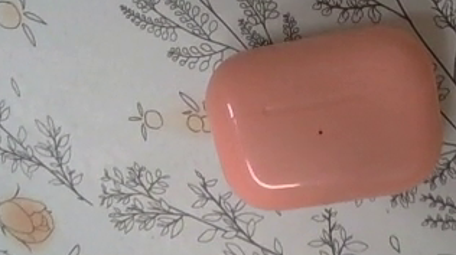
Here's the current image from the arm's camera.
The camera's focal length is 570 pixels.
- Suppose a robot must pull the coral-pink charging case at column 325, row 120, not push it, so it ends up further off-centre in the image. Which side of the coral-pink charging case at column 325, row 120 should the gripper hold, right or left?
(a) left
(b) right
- b
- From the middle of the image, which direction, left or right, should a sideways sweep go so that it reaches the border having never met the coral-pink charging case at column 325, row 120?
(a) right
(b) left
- b
